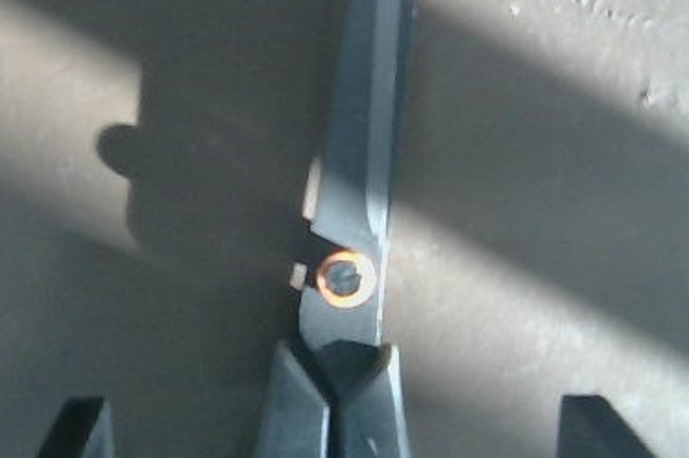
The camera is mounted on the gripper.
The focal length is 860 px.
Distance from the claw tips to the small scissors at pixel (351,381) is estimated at 0.3 in.
